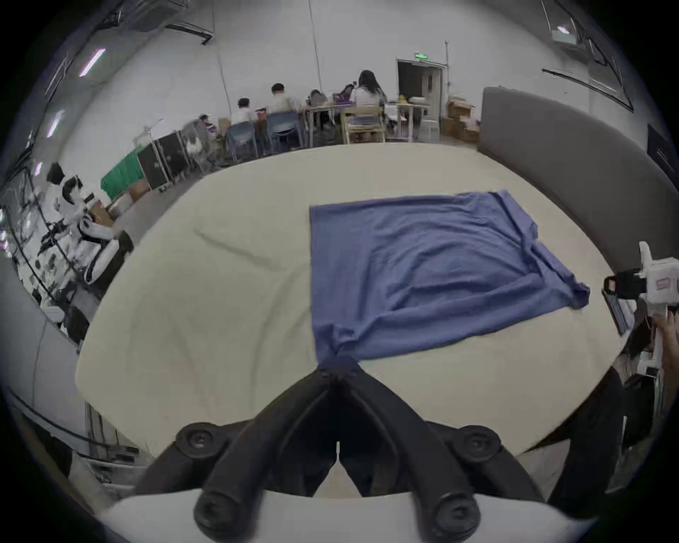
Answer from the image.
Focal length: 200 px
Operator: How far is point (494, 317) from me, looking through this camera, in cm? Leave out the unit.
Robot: 27.3
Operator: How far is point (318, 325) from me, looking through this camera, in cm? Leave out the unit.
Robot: 31.3
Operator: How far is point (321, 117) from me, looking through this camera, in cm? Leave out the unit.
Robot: 332.1
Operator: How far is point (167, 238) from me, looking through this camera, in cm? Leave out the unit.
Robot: 60.5
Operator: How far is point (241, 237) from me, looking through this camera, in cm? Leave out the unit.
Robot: 51.3
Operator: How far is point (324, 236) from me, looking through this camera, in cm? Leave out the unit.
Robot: 46.4
